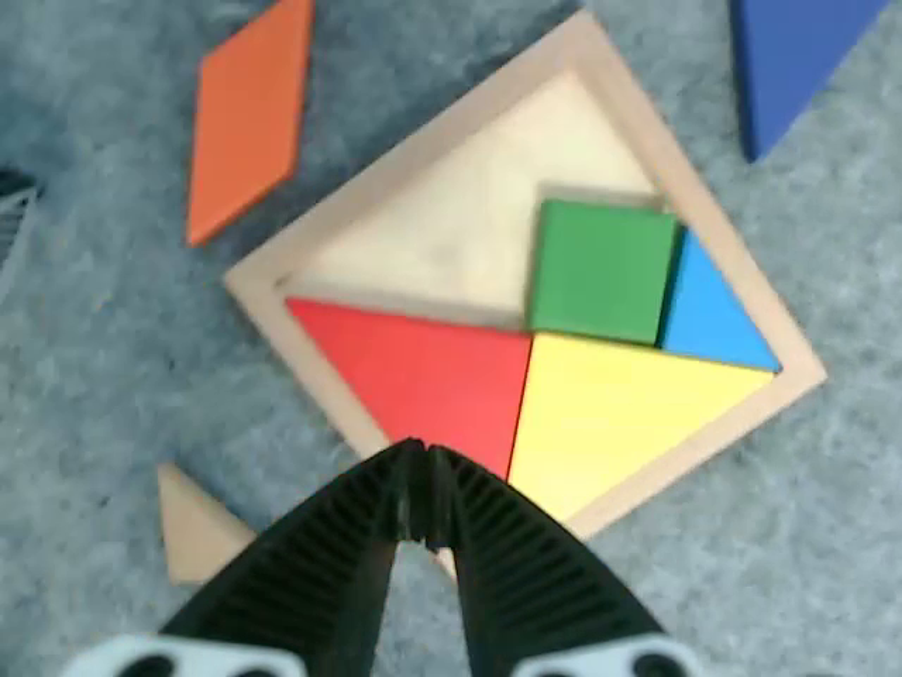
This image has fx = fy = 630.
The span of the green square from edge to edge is 3.6 centimetres.
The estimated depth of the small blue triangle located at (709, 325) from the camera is 17.5 centimetres.
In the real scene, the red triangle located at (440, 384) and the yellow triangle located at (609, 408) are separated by 4.8 centimetres, point to point.
